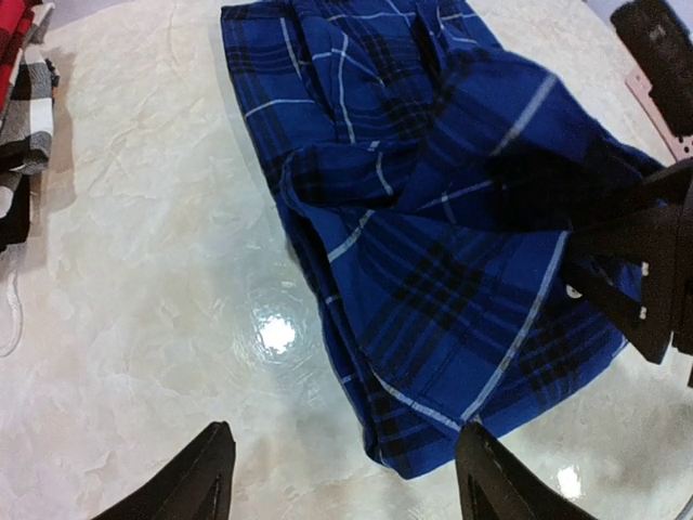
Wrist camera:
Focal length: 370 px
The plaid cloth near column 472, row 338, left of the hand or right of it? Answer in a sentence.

In this image, the plaid cloth near column 472, row 338 sits on the gripper's right.

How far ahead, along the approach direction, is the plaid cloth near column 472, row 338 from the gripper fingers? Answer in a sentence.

Along where the gripper points, the separation between its tips and the plaid cloth near column 472, row 338 is 65 millimeters.

